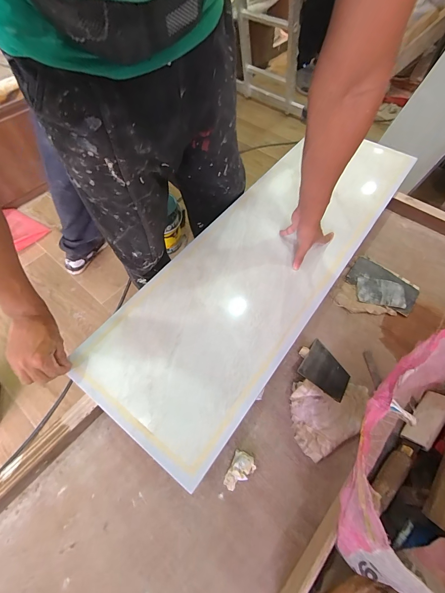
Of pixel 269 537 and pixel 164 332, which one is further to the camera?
pixel 164 332

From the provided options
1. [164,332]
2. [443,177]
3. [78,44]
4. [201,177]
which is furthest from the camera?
[443,177]

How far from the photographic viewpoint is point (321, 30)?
59.22 inches

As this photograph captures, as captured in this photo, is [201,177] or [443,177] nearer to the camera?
[201,177]

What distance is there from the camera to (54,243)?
4.103 feet

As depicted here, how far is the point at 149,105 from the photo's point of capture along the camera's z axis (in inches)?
17.64

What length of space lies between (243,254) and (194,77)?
343 millimetres

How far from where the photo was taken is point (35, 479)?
488 mm

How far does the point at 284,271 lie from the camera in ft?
2.12

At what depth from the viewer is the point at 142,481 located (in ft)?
1.62

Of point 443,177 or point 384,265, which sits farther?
point 443,177

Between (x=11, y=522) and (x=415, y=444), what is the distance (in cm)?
64.2

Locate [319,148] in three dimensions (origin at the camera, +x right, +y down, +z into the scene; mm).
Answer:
(131, -200, 389)

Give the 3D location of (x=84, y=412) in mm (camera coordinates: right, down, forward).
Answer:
(-249, 209, 518)

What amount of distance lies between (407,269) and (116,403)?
28.07 inches

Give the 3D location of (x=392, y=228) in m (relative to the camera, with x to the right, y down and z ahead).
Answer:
(0.454, -0.182, 0.769)

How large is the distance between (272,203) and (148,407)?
0.58 m

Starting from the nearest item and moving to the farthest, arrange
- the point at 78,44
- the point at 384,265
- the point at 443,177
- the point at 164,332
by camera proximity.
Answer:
1. the point at 78,44
2. the point at 164,332
3. the point at 384,265
4. the point at 443,177

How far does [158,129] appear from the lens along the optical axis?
470 millimetres

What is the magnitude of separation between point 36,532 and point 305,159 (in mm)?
723

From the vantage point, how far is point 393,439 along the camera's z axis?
1.449 ft

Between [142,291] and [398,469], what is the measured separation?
53.8cm

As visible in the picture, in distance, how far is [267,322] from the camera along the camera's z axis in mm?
579
